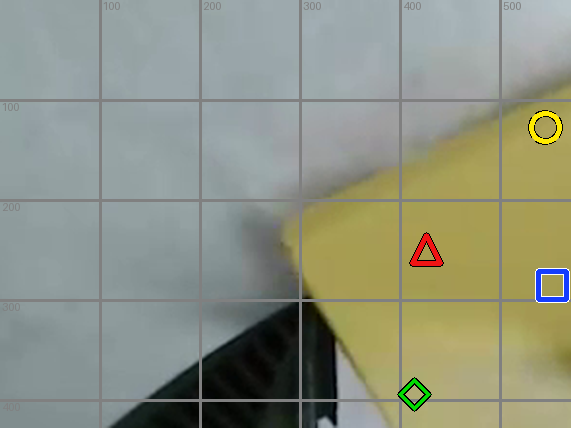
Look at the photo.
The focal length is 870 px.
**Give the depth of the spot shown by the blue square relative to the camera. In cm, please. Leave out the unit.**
10.5

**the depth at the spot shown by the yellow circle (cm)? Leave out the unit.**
9.6

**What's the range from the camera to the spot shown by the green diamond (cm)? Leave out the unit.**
11.2

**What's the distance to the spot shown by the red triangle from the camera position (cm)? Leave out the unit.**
10.4

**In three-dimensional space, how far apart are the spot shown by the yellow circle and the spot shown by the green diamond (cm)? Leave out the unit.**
3.9

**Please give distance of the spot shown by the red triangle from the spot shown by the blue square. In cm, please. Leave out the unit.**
1.7

